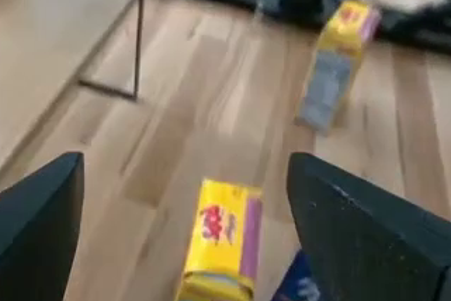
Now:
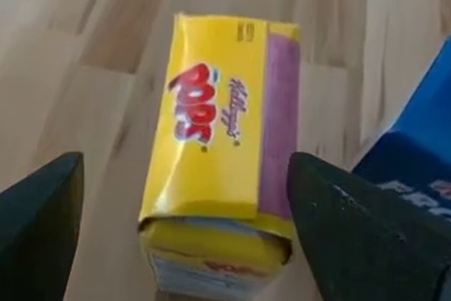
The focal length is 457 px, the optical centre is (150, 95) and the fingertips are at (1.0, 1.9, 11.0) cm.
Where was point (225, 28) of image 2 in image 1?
[227, 189]
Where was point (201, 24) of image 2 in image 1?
[215, 185]
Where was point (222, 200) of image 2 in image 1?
[224, 266]
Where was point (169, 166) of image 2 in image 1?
[200, 250]
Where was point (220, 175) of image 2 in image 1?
[223, 256]
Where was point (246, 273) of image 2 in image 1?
out of view
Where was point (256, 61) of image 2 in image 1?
[242, 207]
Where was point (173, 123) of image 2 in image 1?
[201, 230]
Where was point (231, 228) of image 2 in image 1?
[226, 280]
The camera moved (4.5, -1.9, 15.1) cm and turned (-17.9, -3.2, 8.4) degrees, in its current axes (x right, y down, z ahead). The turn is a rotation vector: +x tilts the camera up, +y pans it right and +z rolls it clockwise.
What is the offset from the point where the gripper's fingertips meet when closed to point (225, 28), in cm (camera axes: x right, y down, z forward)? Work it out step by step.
In image 1: (227, 189)
Lens distortion: small, but the shift is too small to rely on once the turn is undone
Depth by eye ~ 13.6 cm
Right of the camera = (x - centre x) * depth / focal length = (225 - 150) * 13.6 / 457 = 2.2 cm
Down from the camera = (y - centre y) * depth / focal length = (28 - 95) * 13.6 / 457 = -2.0 cm
From the fingertips = (right, down, depth) - fingertips = (2.2, -2.0, 13.6) - (1.0, 1.9, 11.0) = (1.2, -3.9, 2.6) cm
Between the fingers? no
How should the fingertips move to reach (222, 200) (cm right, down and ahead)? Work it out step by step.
In image 1: (224, 266)
Lens distortion: small
Without the rotation = (224, 266) rotated by (17.9, 3.2, -8.4) degrees = (258, 104)
Disparity in y = 104 - 200 = -96 px
Pixels from centre = 104 - 95 = 9 px
Depth = (focal length * move down - pixels from centre * move ahead) / disparity = (457 * (-1.9) - 9 * 15.1) / (-96) = (-868.3 - 135.9) / (-96) = -1004.2 / (-96) = 10.5 cm
Right of the camera = (x - centre x) * depth / focal length = (222 - 150) * 10.5 / 457 = 1.7 cm
Down from the camera = (y - centre y) * depth / focal length = (200 - 95) * 10.5 / 457 = 2.4 cm
From the fingertips = (right, down, depth) - fingertips = (1.7, 2.4, 10.5) - (1.0, 1.9, 11.0) = (0.7, 0.5, -0.5) cm
Between the fingers? yes
